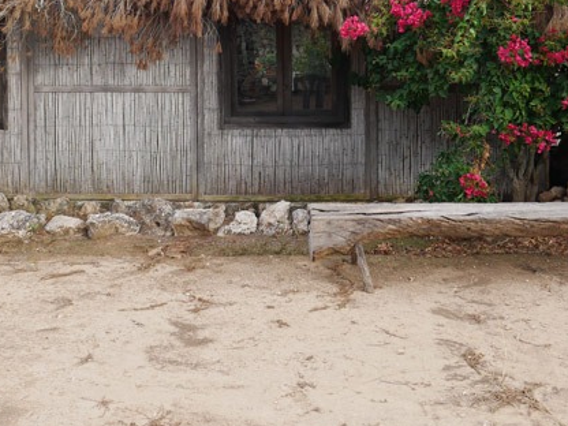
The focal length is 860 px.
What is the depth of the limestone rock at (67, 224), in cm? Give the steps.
Endpoints: (44, 225), (85, 224)
Actual size ≈ 35.8 cm
Size in the image = √((85 - 44)² + (225 - 224)²) = 41 px
Distance = focal length × actual size / size in the image = 860 × 35.8 / 41 = 750.9 cm
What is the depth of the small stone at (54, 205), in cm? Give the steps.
Endpoints: (38, 209), (70, 204)
Actual size ≈ 31.4 cm
Size in the image = √((70 - 38)² + (209 - 204)²) = 32 px
Distance = focal length × actual size / size in the image = 860 × 31.4 / 32 = 843.9 cm
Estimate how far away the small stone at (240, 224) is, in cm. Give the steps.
Endpoints: (219, 230), (257, 229)
Actual size ≈ 34.0 cm
Size in the image = √((257 - 219)² + (230 - 229)²) = 38 px
Distance = focal length × actual size / size in the image = 860 × 34.0 / 38 = 769.5 cm
